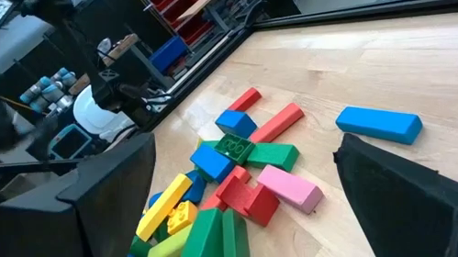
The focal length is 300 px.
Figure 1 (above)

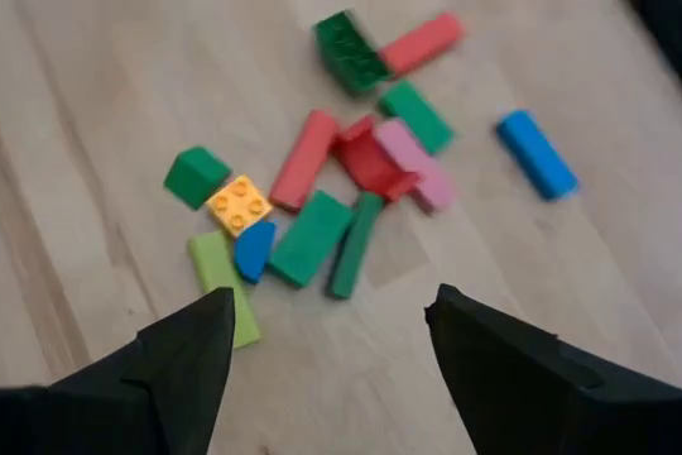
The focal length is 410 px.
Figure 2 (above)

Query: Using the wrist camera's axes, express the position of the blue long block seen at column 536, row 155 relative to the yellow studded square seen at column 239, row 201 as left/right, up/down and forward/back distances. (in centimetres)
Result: right: 22.5 cm, up: 4.0 cm, forward: 4.7 cm
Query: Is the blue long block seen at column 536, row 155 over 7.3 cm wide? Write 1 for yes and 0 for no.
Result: 0
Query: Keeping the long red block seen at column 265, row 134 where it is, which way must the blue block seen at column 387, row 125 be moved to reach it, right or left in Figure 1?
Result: left
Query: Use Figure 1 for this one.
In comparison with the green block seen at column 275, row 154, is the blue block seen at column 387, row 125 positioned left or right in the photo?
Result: right
